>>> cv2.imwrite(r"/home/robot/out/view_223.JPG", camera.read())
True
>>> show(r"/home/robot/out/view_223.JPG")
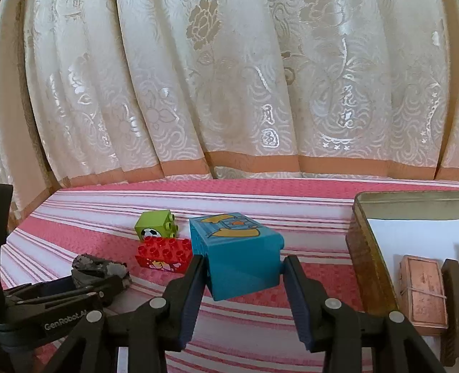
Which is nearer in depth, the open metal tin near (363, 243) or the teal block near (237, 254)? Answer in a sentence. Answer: Of the open metal tin near (363, 243) and the teal block near (237, 254), the one in front from the camera's view is the teal block.
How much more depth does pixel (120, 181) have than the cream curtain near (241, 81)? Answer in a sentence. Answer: Seen from the camera, pixel (120, 181) lies further off than the cream curtain near (241, 81) by about 6.1 inches.
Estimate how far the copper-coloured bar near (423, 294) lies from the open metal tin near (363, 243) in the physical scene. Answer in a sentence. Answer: A straight line from the open metal tin near (363, 243) to the copper-coloured bar near (423, 294) would be 2.8 inches long.
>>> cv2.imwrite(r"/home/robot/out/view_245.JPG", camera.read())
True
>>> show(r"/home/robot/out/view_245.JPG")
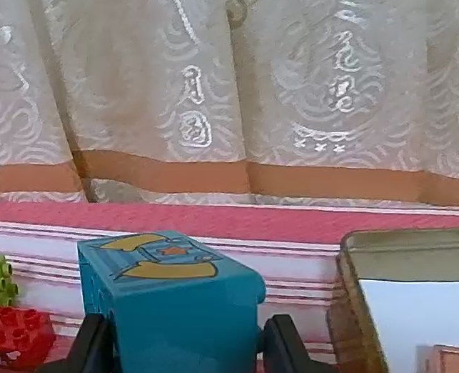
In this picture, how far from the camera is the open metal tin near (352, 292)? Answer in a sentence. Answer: Along the camera's viewing axis, the open metal tin near (352, 292) is 7.8 inches out.
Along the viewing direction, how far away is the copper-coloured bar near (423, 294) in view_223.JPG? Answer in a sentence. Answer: The copper-coloured bar near (423, 294) in view_223.JPG is at a depth of 4.1 inches.
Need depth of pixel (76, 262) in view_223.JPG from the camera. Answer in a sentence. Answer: The distance between the lens and pixel (76, 262) in view_223.JPG is 7.3 inches.
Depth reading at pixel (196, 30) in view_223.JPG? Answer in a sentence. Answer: Pixel (196, 30) in view_223.JPG appears at a camera distance of 11.3 inches.
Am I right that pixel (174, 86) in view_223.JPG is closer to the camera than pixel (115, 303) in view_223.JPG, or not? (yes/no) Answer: no
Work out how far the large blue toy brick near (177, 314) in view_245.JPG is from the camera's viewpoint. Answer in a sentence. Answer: From where the picture was taken, the large blue toy brick near (177, 314) in view_245.JPG is about 3.9 inches away.
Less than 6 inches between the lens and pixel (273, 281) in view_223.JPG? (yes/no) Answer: yes
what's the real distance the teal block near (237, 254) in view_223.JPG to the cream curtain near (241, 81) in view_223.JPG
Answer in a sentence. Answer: From the teal block near (237, 254) in view_223.JPG to the cream curtain near (241, 81) in view_223.JPG it is 10.3 inches.
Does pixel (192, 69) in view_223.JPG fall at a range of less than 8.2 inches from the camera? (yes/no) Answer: no
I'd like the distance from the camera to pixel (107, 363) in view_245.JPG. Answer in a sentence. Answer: The image puts pixel (107, 363) in view_245.JPG at a depth of 3.9 inches.
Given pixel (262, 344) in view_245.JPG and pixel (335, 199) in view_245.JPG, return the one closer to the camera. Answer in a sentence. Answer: Looking at pixel (262, 344) in view_245.JPG and pixel (335, 199) in view_245.JPG, what sits nearer the lens is pixel (262, 344) in view_245.JPG.
